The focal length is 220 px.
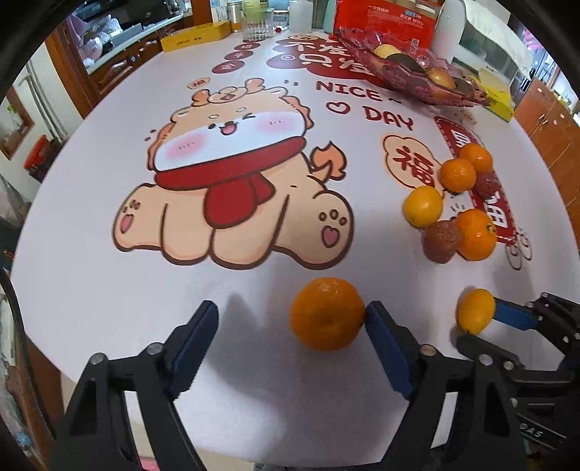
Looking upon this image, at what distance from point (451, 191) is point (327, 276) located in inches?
6.52

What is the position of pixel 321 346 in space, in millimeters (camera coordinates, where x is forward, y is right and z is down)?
(105, 17, 51)

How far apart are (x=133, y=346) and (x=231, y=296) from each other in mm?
88

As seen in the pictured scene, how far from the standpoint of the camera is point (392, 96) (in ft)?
0.81

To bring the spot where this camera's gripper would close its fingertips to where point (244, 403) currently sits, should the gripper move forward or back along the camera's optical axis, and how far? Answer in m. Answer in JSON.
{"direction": "back", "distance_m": 0.018}

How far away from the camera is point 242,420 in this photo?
4.23 inches

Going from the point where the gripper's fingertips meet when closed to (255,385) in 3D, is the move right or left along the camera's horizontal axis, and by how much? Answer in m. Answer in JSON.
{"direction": "left", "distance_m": 0.020}

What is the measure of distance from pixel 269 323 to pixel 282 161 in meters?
0.13

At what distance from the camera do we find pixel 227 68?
10.72 inches

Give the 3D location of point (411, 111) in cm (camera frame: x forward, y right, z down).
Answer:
(23.5, 17.2, -18.9)

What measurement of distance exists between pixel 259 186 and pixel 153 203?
0.10 m

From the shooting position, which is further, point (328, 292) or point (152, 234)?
point (152, 234)

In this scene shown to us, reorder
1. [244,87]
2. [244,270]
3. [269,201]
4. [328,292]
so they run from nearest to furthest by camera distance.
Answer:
[328,292]
[244,270]
[269,201]
[244,87]

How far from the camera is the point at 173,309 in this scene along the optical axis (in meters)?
0.13

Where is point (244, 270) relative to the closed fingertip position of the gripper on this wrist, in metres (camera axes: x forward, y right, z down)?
(0.015, -0.029, -0.018)

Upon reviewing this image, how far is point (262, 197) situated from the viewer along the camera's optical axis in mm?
168

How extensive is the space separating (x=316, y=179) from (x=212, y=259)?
0.338ft

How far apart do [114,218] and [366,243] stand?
22.0cm

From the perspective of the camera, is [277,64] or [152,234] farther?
[277,64]

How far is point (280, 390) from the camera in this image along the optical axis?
4.61 inches

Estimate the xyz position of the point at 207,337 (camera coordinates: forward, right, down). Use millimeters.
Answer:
(95, -39, 43)

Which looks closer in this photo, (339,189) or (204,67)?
(339,189)

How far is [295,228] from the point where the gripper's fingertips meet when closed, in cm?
5.5

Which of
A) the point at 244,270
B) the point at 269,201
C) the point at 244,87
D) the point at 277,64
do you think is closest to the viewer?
the point at 244,270

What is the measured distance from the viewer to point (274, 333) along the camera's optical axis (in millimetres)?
131

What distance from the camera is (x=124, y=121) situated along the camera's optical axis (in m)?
0.22

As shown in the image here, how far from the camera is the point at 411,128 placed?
21.7cm
